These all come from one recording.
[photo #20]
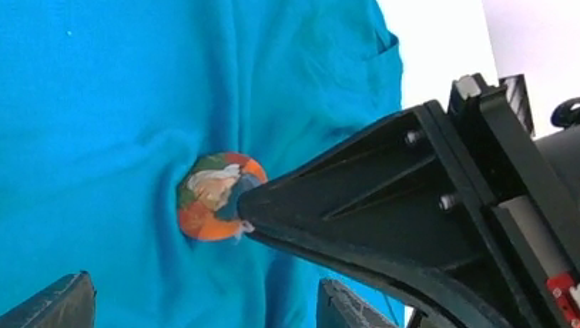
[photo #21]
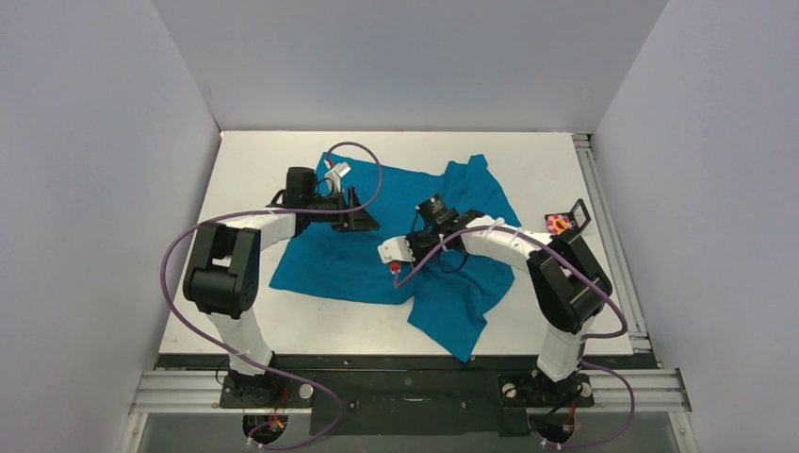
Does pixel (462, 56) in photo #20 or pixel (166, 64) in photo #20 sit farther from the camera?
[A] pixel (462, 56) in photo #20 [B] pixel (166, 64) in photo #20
[A] pixel (462, 56) in photo #20
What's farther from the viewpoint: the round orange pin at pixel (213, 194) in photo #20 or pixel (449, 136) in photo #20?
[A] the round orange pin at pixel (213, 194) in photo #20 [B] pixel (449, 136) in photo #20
[A] the round orange pin at pixel (213, 194) in photo #20
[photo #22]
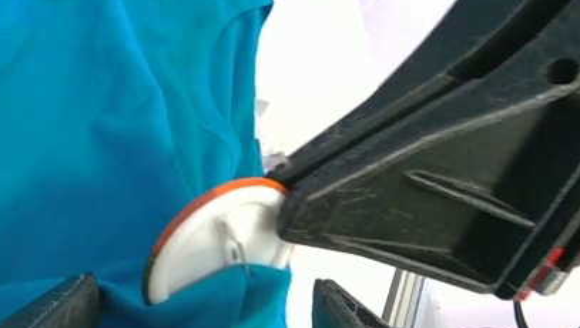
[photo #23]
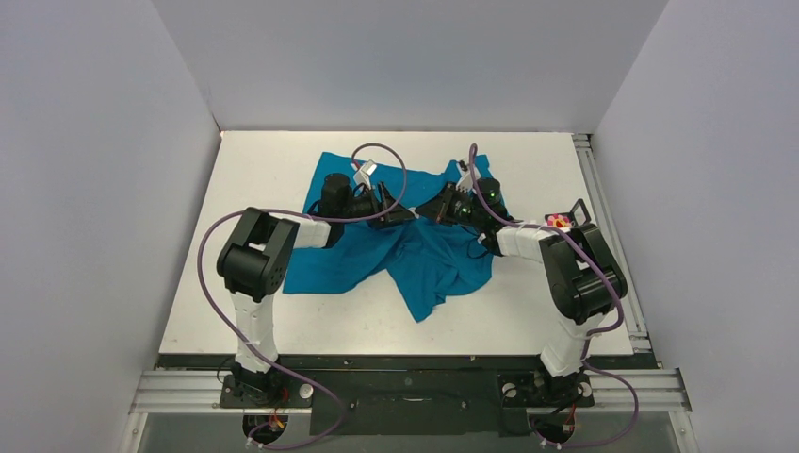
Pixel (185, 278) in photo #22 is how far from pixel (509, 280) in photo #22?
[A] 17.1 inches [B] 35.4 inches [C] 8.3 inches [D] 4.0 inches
[D] 4.0 inches
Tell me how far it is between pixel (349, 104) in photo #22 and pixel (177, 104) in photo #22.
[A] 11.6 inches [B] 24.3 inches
[A] 11.6 inches
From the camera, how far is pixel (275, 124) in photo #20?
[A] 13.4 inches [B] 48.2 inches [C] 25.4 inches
[A] 13.4 inches
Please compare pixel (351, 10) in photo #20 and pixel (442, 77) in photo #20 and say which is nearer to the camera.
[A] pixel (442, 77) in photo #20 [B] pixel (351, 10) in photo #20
[B] pixel (351, 10) in photo #20
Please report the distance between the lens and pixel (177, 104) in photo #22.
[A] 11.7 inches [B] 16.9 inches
[A] 11.7 inches
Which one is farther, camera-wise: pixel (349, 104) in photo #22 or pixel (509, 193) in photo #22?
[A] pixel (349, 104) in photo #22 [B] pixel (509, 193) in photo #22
[A] pixel (349, 104) in photo #22
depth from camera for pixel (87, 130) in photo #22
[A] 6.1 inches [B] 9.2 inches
[B] 9.2 inches
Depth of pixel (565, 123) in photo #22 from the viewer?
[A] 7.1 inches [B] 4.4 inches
[A] 7.1 inches
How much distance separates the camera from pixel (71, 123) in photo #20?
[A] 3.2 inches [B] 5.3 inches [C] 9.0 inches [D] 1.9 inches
[C] 9.0 inches
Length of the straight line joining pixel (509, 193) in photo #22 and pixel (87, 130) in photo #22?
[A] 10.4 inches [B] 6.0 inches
[B] 6.0 inches
